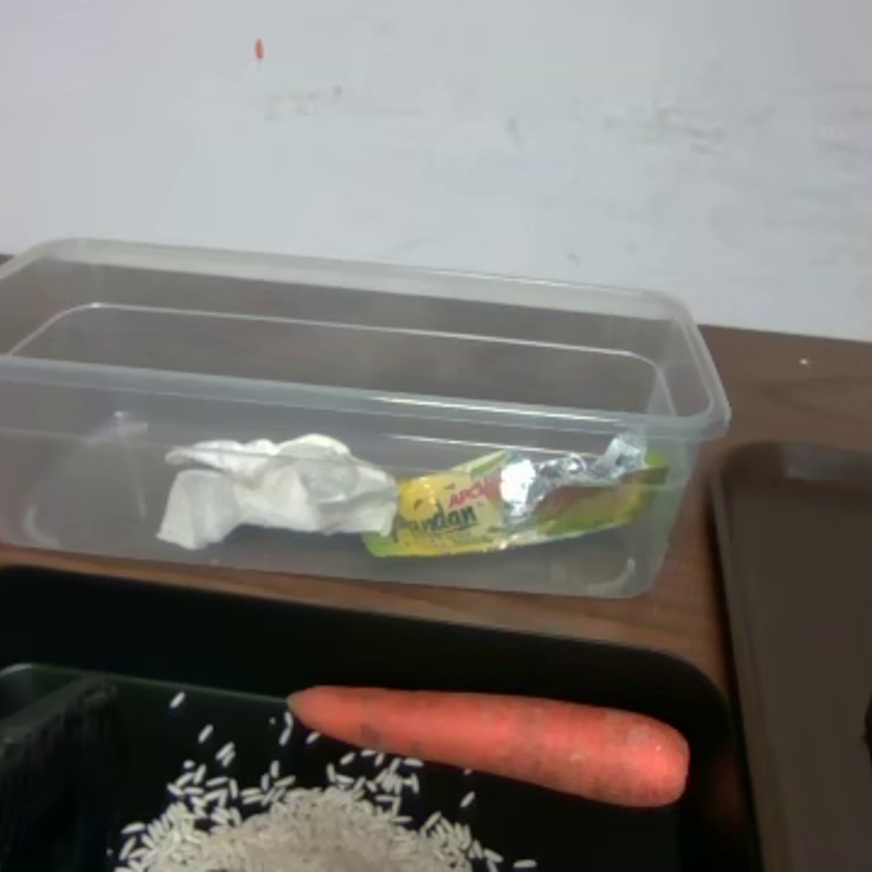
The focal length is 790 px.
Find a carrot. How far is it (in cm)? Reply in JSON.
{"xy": [497, 742], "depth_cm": 25.9}
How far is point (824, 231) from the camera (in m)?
0.583
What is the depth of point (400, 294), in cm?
40.2
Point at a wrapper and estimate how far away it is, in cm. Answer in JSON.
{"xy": [509, 495], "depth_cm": 31.4}
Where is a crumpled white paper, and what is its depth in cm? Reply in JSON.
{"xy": [279, 485], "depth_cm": 31.7}
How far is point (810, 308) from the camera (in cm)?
61.8
